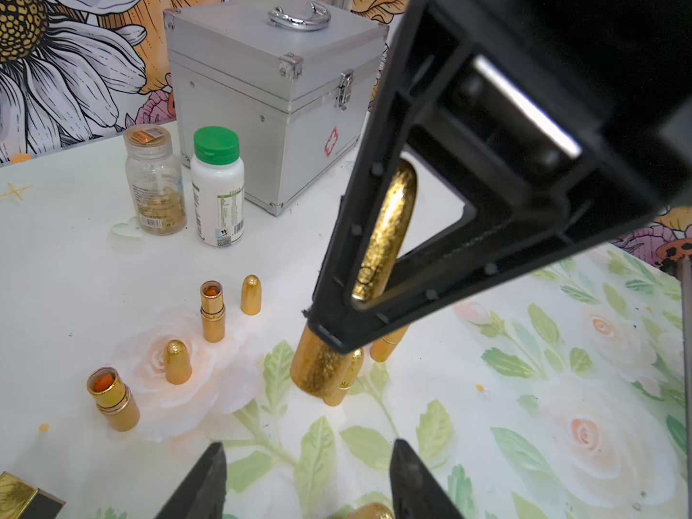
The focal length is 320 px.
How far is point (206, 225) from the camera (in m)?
0.340
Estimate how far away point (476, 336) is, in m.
0.343
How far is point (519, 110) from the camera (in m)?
0.064
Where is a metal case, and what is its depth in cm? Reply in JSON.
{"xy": [278, 83], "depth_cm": 30.9}
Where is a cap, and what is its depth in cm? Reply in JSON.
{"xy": [213, 139], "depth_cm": 29.1}
